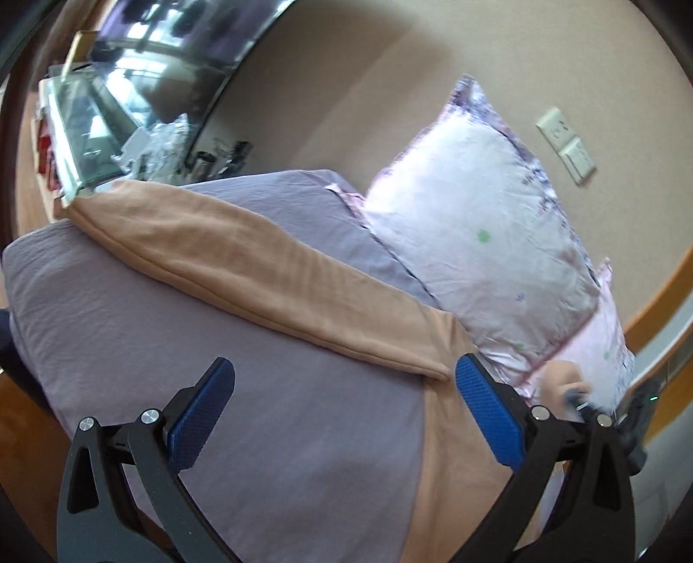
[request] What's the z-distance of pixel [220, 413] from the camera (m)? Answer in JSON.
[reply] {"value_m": 0.090}
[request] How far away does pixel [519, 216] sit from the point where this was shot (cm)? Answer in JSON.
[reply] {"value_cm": 37.8}
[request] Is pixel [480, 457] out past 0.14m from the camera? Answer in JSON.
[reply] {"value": true}
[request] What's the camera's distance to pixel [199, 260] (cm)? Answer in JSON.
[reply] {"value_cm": 16.3}
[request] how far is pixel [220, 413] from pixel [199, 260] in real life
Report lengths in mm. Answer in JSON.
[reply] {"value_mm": 111}
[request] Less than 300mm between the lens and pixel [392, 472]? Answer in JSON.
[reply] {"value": true}
